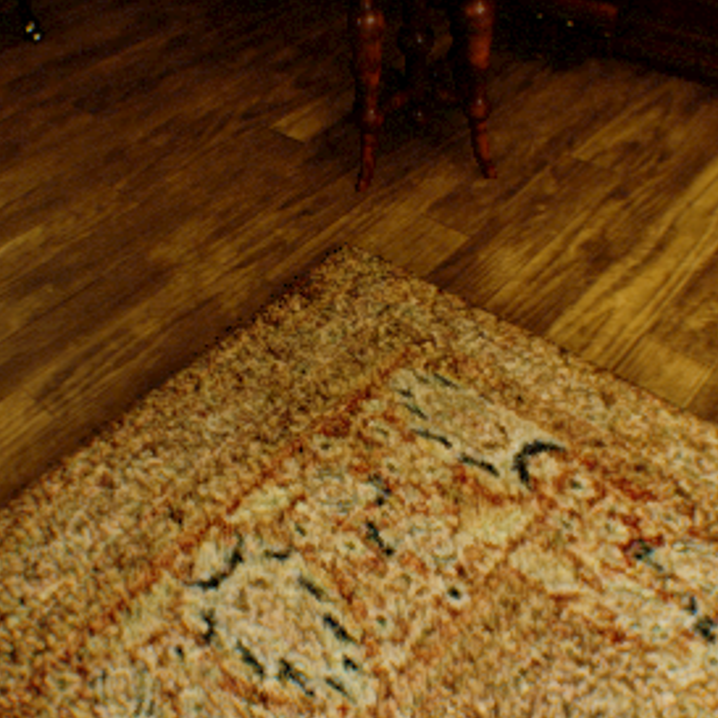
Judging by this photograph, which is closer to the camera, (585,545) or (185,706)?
(185,706)

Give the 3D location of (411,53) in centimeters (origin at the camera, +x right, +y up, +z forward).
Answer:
(13, 76, 203)

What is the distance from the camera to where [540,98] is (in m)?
2.40

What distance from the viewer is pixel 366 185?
214 cm

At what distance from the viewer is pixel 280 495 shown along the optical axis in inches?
58.2

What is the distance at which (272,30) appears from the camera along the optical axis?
284 centimetres

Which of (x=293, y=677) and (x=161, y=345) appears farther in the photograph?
(x=161, y=345)

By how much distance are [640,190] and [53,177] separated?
1567 millimetres

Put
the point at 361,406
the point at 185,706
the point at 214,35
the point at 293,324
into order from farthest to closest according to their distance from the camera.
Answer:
the point at 214,35 > the point at 293,324 > the point at 361,406 > the point at 185,706

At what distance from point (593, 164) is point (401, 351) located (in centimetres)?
85

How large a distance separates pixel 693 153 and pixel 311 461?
4.43 ft

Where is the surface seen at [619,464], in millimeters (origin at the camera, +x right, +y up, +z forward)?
(452, -175, 1486)

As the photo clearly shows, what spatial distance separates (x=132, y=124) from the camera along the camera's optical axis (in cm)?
246

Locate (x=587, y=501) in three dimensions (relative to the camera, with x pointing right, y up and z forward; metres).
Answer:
(0.38, -0.23, 1.43)

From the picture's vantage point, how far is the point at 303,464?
1.55 metres

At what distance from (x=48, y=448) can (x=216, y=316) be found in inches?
17.6

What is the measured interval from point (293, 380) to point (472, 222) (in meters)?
0.65

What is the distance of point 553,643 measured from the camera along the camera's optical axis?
4.18ft

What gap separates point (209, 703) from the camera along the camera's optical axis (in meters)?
1.26

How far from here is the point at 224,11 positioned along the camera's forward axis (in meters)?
2.97

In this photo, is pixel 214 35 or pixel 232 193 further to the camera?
pixel 214 35

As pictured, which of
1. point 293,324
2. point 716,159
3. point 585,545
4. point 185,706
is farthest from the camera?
point 716,159

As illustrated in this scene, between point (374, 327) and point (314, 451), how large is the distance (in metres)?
0.34
